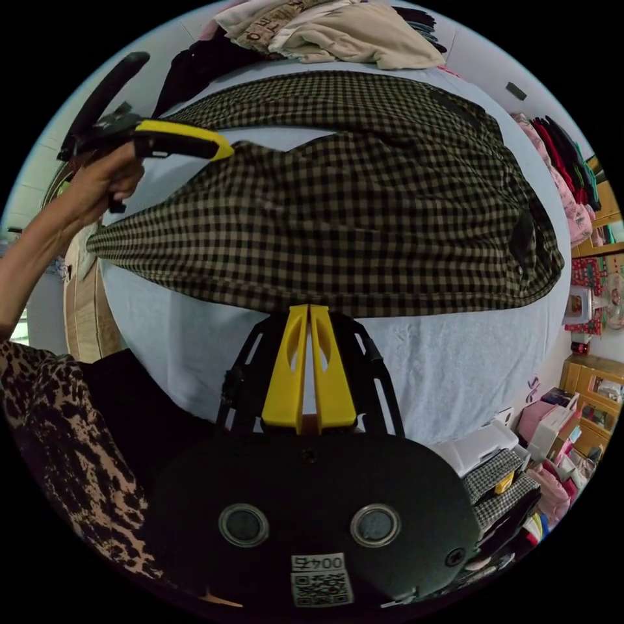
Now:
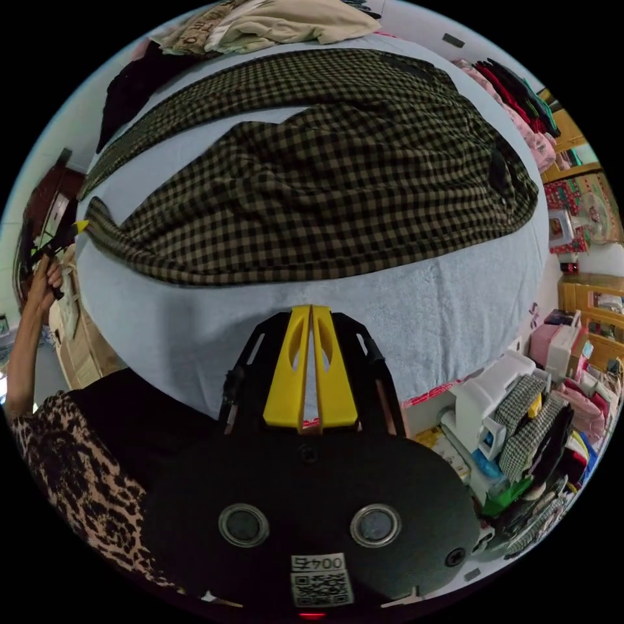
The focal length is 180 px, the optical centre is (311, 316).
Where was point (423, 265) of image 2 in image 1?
[401, 321]
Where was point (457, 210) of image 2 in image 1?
[460, 269]
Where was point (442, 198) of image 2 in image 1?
[446, 254]
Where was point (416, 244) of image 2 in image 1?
[398, 297]
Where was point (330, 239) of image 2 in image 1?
[309, 271]
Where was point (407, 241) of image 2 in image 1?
[389, 292]
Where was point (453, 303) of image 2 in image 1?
[425, 369]
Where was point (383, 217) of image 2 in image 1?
[370, 261]
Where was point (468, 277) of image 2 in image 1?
[451, 345]
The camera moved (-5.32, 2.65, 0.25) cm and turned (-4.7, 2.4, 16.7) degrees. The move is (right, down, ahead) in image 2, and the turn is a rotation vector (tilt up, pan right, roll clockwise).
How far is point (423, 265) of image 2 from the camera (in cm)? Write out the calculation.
Match in image 1: (401, 321)
Lens distortion: too large to triangulate
Depth ~ 21.5 cm
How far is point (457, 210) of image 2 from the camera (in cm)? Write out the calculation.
Match in image 1: (460, 269)
Lens distortion: too large to triangulate
Depth ~ 19.0 cm
